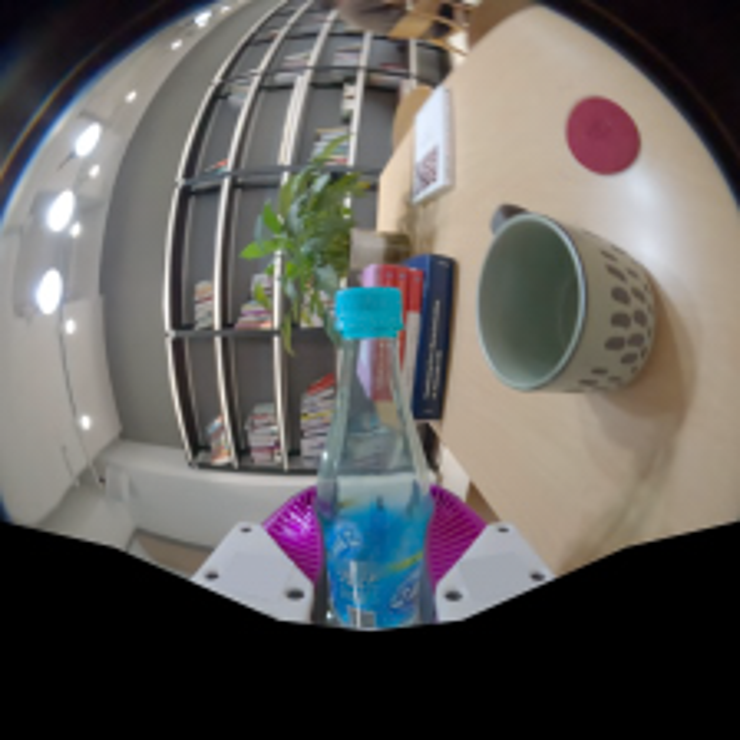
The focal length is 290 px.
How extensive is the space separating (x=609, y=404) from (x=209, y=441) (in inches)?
103.68

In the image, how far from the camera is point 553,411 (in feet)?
0.676

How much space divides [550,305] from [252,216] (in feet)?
6.992

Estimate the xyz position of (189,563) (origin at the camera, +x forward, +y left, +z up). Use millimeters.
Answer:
(1907, 1816, -1946)

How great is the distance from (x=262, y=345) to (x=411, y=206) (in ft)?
5.543

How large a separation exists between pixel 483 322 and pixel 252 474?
227.4 cm

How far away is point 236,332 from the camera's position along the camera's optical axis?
1.684m

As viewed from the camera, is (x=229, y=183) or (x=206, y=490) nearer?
(x=229, y=183)

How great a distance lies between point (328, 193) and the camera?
48.0cm

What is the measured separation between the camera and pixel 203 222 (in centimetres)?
167.7

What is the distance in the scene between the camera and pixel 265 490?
6.487 ft

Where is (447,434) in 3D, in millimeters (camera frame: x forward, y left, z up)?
(424, -117, -100)

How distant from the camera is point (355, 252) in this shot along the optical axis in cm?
58.8

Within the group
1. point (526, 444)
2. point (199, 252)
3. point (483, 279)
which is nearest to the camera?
point (483, 279)

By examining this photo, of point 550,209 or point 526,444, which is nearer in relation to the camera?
point 550,209

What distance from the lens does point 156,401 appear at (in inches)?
78.62

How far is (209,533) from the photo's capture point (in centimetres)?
204.0

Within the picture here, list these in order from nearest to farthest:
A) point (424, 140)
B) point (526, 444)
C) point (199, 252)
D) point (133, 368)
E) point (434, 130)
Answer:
point (526, 444)
point (434, 130)
point (424, 140)
point (199, 252)
point (133, 368)

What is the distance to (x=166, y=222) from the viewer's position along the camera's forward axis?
160.0 cm

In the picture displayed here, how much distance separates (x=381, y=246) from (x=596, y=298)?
22.45 inches

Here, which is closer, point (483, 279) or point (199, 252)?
point (483, 279)

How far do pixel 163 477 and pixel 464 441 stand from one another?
8.153 feet

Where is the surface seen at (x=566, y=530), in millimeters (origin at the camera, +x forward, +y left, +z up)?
(165, -160, -132)
